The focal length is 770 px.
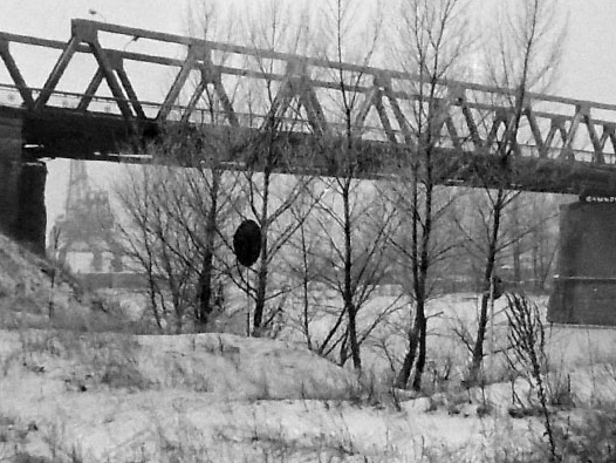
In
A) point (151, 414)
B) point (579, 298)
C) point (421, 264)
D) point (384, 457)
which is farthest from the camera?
point (579, 298)

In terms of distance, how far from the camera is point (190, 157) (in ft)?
74.6

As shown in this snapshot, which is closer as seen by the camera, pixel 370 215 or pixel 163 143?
pixel 370 215

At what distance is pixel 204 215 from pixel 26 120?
40.5 feet

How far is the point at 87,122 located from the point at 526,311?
27191 millimetres

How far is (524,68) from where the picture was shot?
19.4 m

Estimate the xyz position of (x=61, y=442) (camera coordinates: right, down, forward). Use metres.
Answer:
(-2.37, 2.03, 7.72)

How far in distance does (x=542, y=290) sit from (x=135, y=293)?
1753 centimetres

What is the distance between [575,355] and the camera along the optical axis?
17.2 m

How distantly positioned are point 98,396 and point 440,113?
10.8m

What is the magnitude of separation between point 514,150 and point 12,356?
1344 cm

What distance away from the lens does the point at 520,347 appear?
624 cm

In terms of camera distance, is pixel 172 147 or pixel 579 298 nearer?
pixel 172 147

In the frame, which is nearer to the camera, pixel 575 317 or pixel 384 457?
pixel 384 457

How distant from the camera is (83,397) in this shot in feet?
37.3

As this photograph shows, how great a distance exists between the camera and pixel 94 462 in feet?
23.4

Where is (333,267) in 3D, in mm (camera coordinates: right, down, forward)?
(678, 944, 20406)

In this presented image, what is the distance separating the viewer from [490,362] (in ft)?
54.7

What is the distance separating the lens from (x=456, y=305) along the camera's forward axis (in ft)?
73.6

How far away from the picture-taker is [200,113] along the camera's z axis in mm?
24095

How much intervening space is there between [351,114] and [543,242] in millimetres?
13808

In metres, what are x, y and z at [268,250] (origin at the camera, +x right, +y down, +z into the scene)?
(-1.06, 0.50, 21.39)

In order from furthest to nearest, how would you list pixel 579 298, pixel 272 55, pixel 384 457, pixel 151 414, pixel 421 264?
1. pixel 579 298
2. pixel 272 55
3. pixel 421 264
4. pixel 151 414
5. pixel 384 457
